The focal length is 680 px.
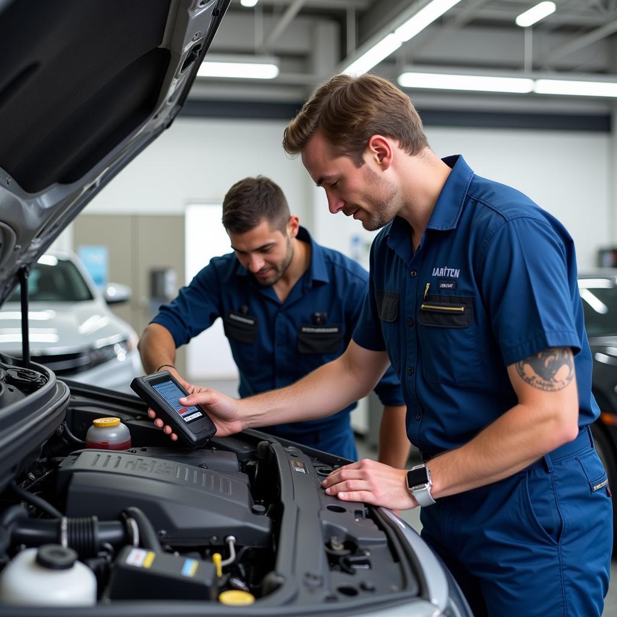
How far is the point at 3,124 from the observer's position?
123 cm

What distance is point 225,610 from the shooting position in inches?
30.6

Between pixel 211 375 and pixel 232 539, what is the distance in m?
7.53

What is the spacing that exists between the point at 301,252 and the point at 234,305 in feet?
0.91

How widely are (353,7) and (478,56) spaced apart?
66.6 inches

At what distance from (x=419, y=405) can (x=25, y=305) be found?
0.90 metres

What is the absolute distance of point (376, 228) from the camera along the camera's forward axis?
4.57ft

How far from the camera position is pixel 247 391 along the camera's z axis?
88.7 inches

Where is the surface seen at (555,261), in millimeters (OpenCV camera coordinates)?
(422, -80, 1168)

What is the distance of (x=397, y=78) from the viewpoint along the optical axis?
606cm

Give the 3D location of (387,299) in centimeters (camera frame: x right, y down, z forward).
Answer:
(17, -2, 151)

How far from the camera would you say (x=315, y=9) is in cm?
776

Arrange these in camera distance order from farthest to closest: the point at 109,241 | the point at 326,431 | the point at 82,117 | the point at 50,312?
1. the point at 109,241
2. the point at 50,312
3. the point at 326,431
4. the point at 82,117

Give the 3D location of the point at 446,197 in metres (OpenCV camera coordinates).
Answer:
(0.27, -0.22, 1.34)

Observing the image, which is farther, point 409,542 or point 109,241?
point 109,241

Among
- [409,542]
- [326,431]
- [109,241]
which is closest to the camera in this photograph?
[409,542]

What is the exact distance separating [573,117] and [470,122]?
1464mm

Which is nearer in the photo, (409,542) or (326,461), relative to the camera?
(409,542)

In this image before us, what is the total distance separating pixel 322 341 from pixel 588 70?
803cm

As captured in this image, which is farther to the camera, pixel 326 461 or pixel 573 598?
pixel 326 461

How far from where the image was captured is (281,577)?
2.94ft

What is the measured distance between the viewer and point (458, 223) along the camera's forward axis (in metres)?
1.32

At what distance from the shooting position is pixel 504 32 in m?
8.20
